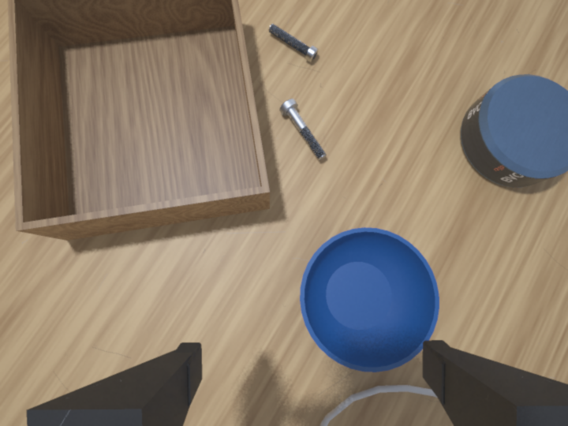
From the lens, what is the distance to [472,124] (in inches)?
11.07

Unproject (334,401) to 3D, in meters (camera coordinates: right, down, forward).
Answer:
(0.037, 0.138, 0.260)

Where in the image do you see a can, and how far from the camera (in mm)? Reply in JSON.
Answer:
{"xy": [518, 131], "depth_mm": 267}

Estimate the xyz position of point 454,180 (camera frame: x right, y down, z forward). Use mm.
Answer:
(141, -27, 295)

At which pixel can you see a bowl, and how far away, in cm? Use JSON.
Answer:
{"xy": [369, 299], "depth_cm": 27.0}

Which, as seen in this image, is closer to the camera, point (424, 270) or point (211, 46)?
point (424, 270)

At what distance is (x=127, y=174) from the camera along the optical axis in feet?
0.92

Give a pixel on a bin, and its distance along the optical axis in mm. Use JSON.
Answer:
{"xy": [131, 115], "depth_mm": 291}

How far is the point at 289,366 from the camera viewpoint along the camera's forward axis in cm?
26.3

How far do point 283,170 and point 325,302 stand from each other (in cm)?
11.0

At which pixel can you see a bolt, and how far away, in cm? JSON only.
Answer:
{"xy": [301, 126], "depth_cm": 28.6}

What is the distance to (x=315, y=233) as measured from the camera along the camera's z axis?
28.2 cm

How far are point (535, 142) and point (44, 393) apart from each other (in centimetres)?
40.1

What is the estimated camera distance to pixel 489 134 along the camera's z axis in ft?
0.87

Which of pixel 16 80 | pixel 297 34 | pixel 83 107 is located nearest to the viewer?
pixel 16 80

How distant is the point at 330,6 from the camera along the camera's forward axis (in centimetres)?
32.0

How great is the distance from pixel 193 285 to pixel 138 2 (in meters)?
0.22

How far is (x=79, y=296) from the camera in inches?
10.48

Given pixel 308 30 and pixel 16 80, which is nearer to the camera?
pixel 16 80

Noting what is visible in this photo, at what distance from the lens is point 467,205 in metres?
0.29

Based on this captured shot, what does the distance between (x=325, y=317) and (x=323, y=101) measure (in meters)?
0.18
